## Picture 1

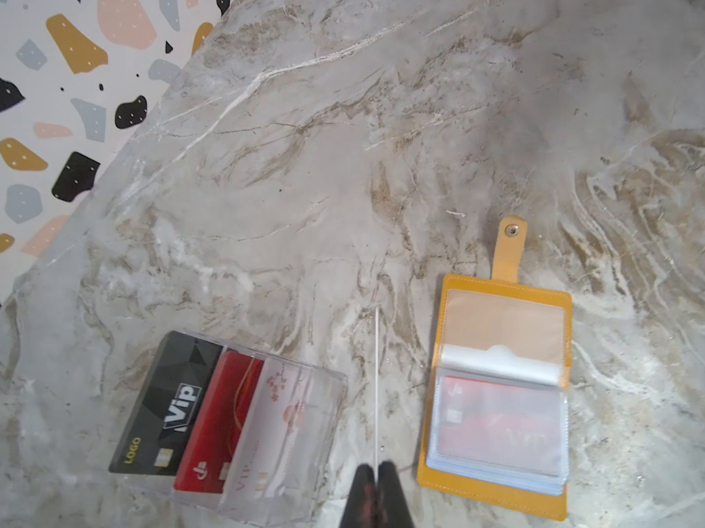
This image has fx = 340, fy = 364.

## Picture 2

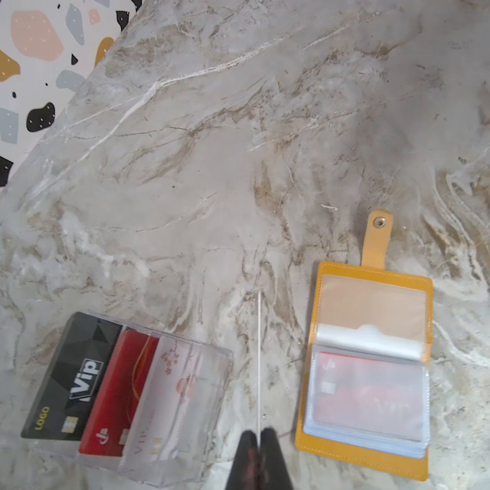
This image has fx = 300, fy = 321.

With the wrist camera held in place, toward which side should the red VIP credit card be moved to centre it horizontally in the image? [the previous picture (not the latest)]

Right.

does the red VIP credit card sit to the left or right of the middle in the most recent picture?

Left.

